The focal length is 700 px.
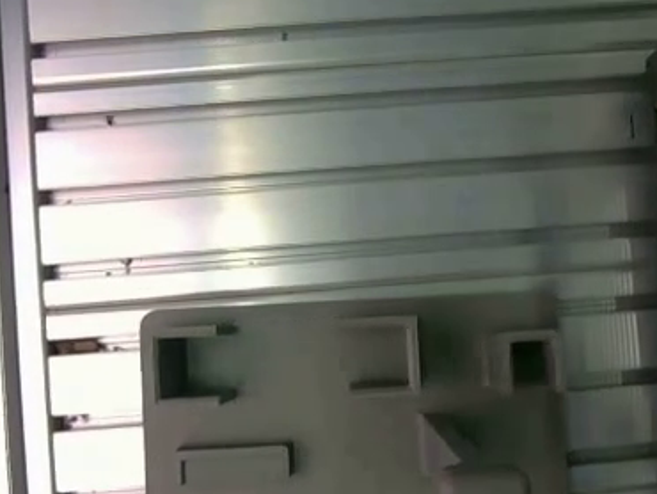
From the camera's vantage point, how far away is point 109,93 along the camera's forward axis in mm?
385

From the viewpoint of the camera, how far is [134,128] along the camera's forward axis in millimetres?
383

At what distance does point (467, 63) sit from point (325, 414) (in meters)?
0.202

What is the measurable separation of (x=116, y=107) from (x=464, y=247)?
200 mm

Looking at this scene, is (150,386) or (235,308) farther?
(235,308)

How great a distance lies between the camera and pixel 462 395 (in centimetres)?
35.9

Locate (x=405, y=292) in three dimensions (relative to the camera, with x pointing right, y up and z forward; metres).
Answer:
(0.041, -0.024, 0.371)

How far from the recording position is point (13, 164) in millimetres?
382

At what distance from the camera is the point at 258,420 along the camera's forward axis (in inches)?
14.15

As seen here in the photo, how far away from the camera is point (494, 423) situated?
1.172 feet

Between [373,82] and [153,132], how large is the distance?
0.120 meters

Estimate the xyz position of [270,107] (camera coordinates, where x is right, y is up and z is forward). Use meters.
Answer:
(-0.030, 0.074, 0.382)

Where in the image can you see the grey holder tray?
(316, 434)

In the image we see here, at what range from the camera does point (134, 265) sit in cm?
37.8

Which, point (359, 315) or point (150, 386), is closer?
point (150, 386)

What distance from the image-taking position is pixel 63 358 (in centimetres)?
37.3
